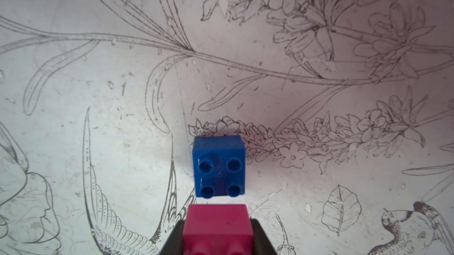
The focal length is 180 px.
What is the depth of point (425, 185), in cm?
14.3
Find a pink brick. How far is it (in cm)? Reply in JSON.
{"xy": [217, 232], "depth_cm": 7.7}
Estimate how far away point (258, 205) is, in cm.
14.2
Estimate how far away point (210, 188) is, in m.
0.11
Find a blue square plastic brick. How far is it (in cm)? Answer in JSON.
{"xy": [218, 153], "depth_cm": 10.4}
